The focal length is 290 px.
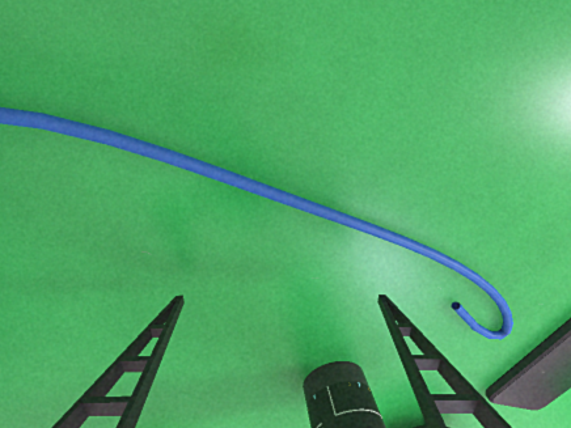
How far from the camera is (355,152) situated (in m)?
0.134

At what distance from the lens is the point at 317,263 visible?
162 mm

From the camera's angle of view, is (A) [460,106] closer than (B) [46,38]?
No

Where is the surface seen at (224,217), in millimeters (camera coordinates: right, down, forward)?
(-30, 2, 140)

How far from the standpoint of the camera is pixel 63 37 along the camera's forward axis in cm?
9.8

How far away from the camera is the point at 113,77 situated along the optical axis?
10.6 centimetres

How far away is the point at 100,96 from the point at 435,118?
0.454 feet

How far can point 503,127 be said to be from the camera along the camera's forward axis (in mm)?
139

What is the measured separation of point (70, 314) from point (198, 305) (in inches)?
2.60

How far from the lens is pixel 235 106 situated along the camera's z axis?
11.7 centimetres

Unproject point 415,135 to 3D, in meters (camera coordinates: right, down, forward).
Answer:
(0.059, -0.036, 0.134)

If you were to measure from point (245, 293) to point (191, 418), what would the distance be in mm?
126

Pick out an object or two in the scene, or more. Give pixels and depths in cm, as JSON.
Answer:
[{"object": "phone", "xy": [562, 356], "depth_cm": 23.4}]

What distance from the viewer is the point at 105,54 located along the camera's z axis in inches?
4.03

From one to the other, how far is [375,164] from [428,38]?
53mm

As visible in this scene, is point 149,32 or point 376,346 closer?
point 149,32

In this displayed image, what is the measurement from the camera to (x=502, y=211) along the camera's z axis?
0.537 ft

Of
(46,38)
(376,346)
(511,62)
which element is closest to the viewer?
(46,38)
